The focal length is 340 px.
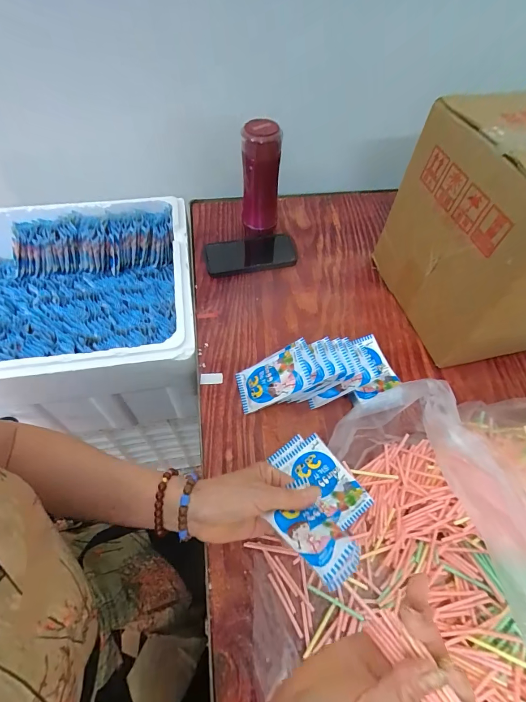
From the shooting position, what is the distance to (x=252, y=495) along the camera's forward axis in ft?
1.07

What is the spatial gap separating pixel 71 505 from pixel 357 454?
32.7cm

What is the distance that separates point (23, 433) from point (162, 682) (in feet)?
0.99

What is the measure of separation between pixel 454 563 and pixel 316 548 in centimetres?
19.4

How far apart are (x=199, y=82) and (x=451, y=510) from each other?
62.5 cm

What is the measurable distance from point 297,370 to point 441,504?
230 mm

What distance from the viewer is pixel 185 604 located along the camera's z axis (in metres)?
0.41

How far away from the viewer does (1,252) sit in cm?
73.8

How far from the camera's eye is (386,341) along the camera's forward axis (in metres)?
0.55

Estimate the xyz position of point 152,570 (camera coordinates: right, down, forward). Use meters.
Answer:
(-0.134, 0.265, 0.411)

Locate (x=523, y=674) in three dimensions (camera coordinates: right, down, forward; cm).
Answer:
(23.8, 29.5, 31.1)

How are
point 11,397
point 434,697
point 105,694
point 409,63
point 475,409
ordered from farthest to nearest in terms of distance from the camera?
point 409,63
point 11,397
point 475,409
point 105,694
point 434,697

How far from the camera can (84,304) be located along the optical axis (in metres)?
0.71

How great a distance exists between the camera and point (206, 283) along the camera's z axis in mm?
612

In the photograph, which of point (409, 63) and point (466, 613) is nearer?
point (466, 613)

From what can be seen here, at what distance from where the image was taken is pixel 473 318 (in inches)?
16.96

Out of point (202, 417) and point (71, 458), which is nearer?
point (71, 458)

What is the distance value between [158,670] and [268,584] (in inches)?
5.77

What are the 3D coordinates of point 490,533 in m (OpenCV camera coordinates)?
(0.202, 0.162, 0.303)

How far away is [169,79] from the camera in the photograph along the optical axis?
18.63 inches

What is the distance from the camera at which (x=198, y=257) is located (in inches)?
25.76

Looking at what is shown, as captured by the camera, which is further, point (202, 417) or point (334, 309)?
point (334, 309)

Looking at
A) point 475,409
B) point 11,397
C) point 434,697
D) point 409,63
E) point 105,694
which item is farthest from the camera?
point 409,63
